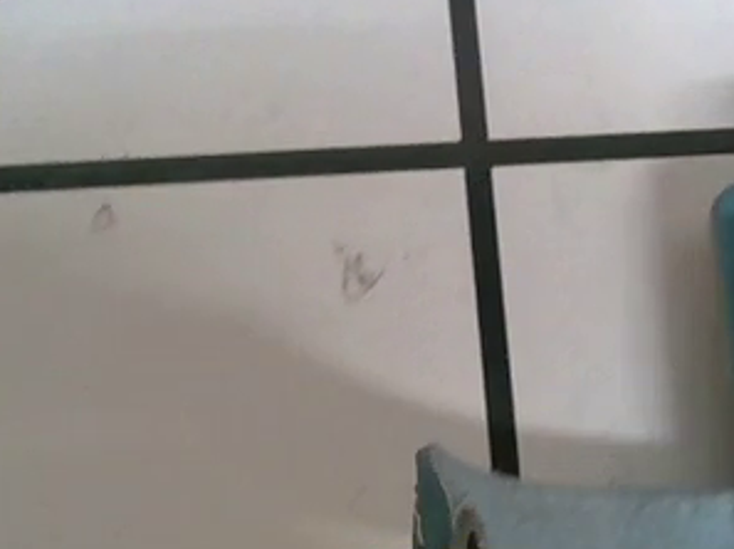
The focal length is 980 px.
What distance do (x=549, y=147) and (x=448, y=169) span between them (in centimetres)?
1.5

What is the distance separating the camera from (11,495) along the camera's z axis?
5.05 inches

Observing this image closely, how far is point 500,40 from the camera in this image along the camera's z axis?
0.140 m

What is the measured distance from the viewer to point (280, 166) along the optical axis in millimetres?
136

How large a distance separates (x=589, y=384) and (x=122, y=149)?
72mm

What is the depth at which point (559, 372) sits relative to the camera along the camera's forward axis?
13.4cm

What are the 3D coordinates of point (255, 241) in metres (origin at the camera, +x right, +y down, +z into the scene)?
(-0.015, -0.005, 0.135)

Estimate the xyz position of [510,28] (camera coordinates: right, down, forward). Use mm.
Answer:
(21, -36, 141)

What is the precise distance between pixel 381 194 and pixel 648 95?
42 mm

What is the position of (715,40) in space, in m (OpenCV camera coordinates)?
(0.052, -0.035, 0.142)

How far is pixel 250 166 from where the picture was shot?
13.6 centimetres

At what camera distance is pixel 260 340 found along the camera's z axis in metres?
0.133

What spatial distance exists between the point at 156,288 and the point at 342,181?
0.095 feet

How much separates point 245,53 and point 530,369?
5.9cm

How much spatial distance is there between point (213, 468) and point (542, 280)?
51mm

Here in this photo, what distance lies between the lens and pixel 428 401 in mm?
133

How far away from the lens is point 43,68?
0.136 meters

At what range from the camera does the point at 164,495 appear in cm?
12.9
